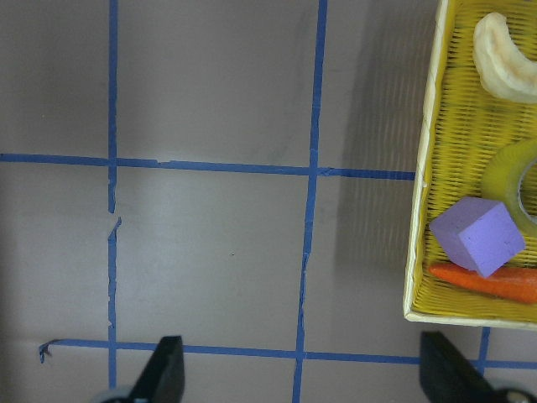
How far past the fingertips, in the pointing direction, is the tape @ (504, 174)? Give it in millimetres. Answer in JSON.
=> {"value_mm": 276}
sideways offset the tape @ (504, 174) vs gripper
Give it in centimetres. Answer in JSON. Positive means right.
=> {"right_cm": 24.3}
